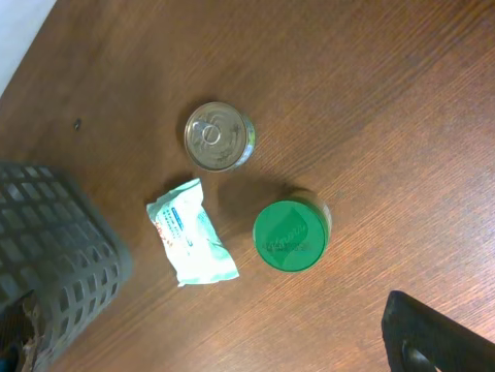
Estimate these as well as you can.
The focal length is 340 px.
> Do you know how wide the tin can at pixel (220, 130) is?
A. 4.5 centimetres B. 7.9 centimetres
B
> Depth reading at the green-lidded jar at pixel (293, 222)?
A. 29.6 centimetres B. 18.4 centimetres C. 7.1 centimetres D. 11.4 centimetres
A
